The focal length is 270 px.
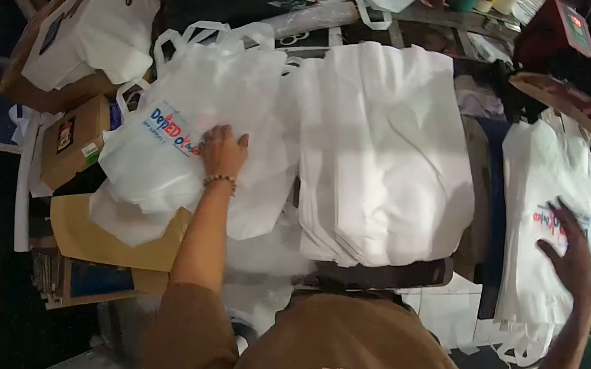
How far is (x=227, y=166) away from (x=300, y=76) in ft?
0.843

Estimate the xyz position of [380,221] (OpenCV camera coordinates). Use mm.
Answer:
(153, 64, 467)

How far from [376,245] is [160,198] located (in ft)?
1.417

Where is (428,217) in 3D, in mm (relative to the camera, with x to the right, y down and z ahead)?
(250, 58, 462)

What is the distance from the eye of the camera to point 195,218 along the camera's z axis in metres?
0.434

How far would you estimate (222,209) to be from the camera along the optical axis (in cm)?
47.3

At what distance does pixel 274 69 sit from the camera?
0.614 metres

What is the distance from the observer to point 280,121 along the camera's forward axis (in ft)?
2.015

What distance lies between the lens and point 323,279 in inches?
23.25

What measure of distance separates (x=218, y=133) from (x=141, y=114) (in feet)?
0.983

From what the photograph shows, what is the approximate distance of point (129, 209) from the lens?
50.2 cm

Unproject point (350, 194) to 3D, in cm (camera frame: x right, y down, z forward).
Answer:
(9.7, 1.7, 47.4)

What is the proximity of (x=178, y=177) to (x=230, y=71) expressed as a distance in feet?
0.963

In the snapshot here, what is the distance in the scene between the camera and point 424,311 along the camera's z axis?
3.877ft

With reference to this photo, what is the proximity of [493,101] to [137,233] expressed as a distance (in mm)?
885

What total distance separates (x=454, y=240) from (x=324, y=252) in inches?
10.50

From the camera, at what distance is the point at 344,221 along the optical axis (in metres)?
0.474

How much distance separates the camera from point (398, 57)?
495 mm
